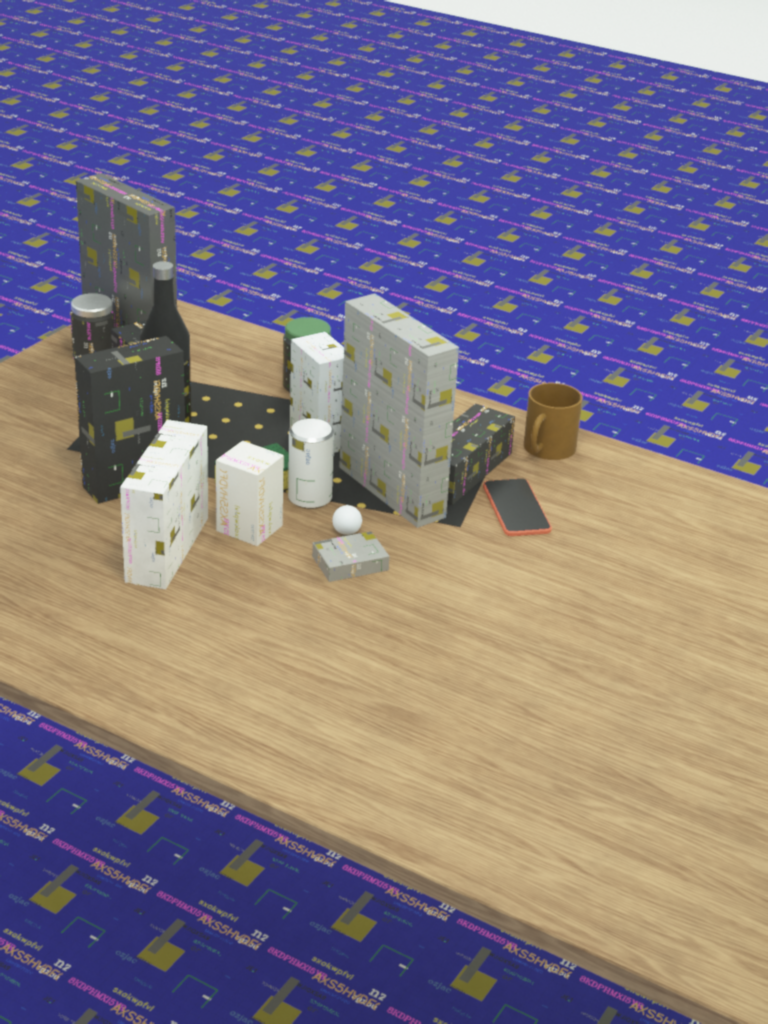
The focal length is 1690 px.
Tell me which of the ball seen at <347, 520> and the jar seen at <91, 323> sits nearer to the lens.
the ball
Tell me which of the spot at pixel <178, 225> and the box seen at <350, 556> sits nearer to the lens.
the box seen at <350, 556>
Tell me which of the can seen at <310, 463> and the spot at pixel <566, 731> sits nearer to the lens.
the spot at pixel <566, 731>
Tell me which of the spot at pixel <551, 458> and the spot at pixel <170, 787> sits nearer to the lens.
the spot at pixel <551, 458>
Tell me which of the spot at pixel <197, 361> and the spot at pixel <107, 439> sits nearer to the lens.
the spot at pixel <107, 439>
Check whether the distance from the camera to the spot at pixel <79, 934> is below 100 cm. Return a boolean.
false
